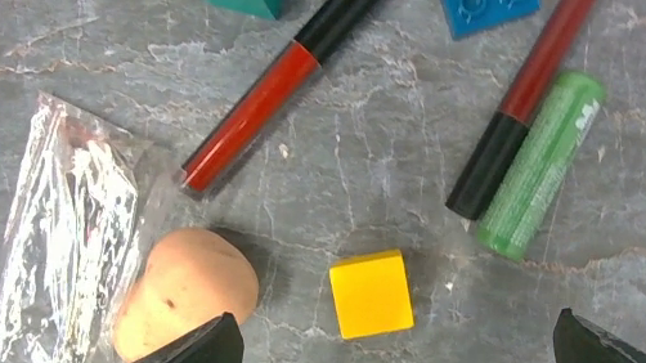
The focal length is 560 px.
1. For a narrow frame that holds only half the photo, right or left, which half should go in so the peach sponge is excluded?
right
2. Suppose I rotate this shot 90° clockwise to make it portrait. Will the red lip tube at (286, 76) sit lower or higher in the frame than the peach sponge?
lower
3. Would sliding the yellow block at (371, 294) leftward in the image start closing the horizontal gap to the dark red tube at (530, 83)?
no
4. Does nudging the dark red tube at (530, 83) on its left side, as the camera sees it, move it farther or closer, relative to the yellow block at (371, 294)?
farther
